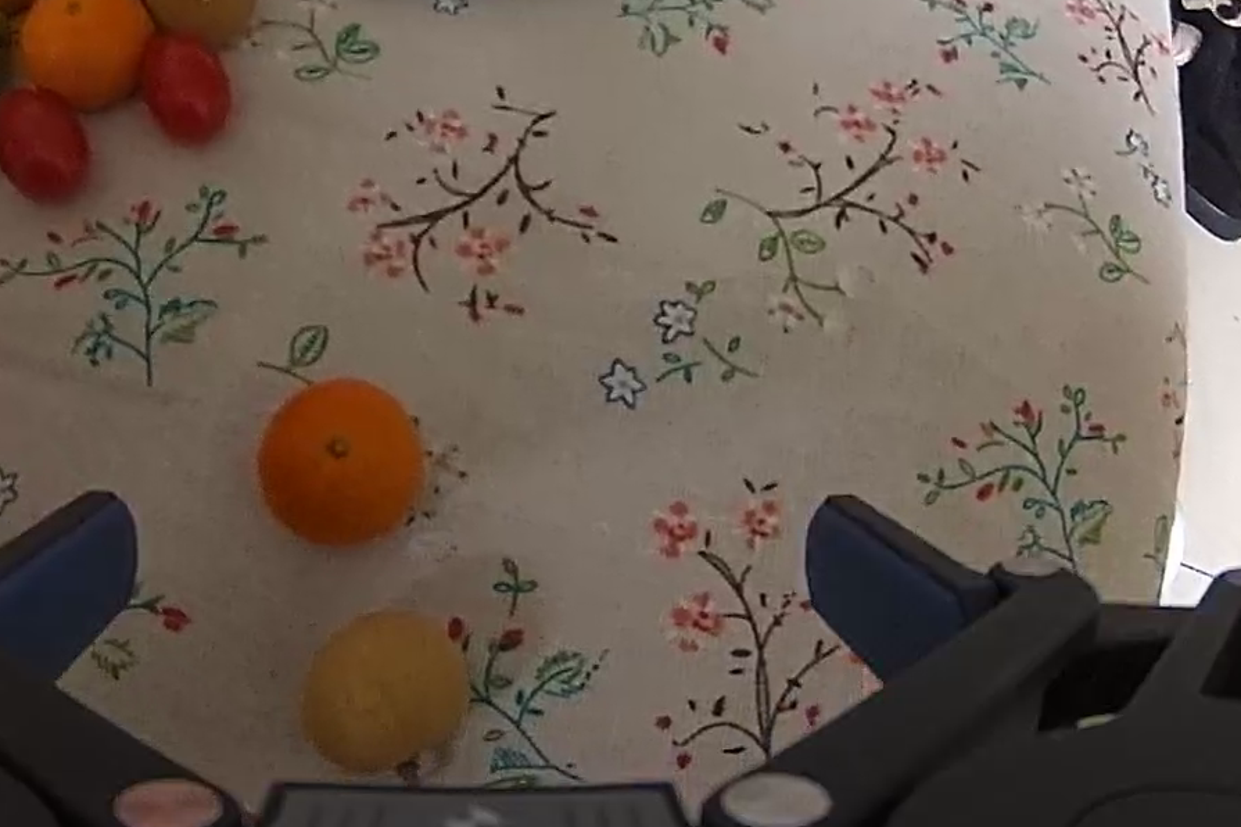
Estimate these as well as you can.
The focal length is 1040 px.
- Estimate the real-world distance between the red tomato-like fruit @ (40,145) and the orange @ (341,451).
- Around 4.0 inches
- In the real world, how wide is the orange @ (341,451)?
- Around 1.2 inches
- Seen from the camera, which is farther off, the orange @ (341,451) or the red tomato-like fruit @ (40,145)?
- The red tomato-like fruit
